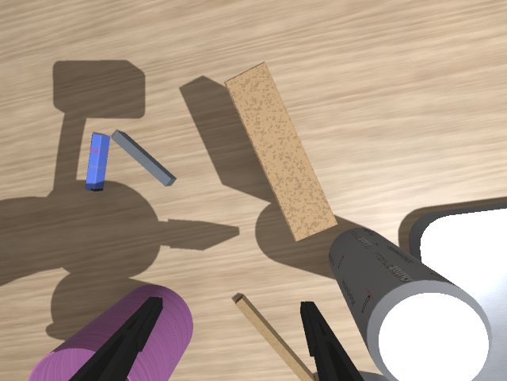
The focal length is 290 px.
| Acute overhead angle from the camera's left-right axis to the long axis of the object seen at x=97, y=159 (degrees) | 80 |
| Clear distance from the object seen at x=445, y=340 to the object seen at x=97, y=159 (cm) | 22 |
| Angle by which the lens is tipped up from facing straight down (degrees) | 7 |
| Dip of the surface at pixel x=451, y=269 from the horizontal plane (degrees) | 0 |
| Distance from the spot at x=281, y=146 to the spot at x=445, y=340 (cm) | 11 |
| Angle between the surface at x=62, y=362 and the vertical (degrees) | 0 |
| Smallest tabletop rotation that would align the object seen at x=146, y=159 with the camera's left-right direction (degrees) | 41 |
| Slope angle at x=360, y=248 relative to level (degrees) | 90 |
